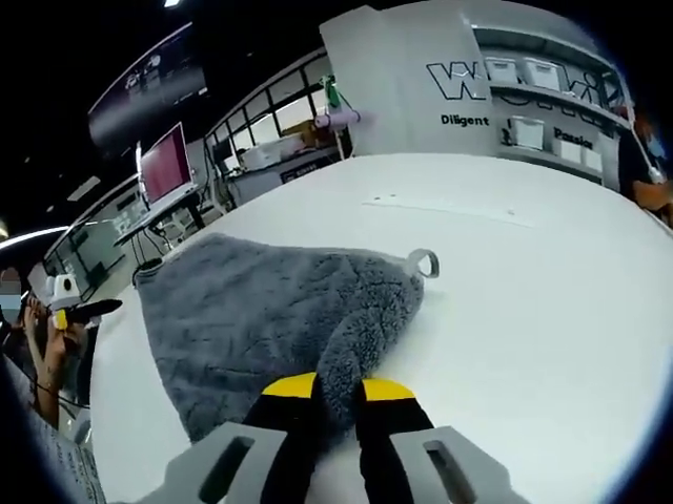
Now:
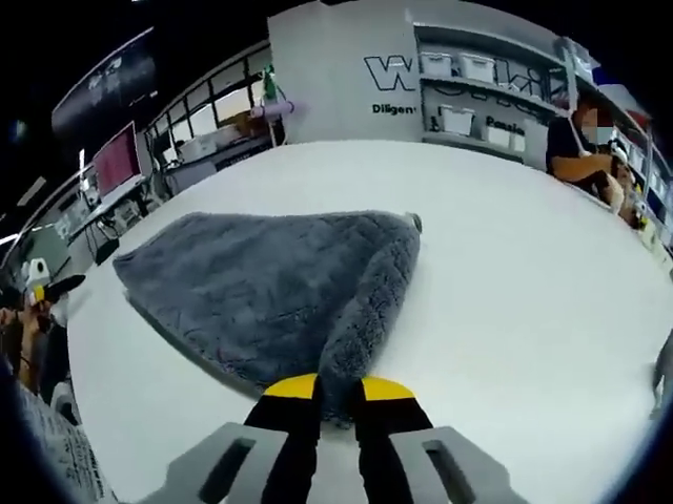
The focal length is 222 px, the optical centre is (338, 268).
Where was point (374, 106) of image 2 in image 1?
[443, 117]
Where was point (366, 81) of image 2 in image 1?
[431, 89]
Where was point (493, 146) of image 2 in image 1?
[565, 162]
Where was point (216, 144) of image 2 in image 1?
[280, 153]
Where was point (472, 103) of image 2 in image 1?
[540, 113]
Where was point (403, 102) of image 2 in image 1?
[472, 112]
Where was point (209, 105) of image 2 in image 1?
[270, 115]
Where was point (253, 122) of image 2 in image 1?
[318, 132]
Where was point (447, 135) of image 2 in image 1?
[520, 150]
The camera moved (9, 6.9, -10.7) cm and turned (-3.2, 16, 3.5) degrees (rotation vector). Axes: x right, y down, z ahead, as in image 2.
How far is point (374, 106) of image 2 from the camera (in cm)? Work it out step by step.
In image 1: (443, 117)
Lens distortion: too large to triangulate
Depth ≈ 194.0 cm
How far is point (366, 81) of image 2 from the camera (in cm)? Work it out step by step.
In image 1: (431, 89)
Lens distortion: too large to triangulate
Depth ≈ 176.8 cm
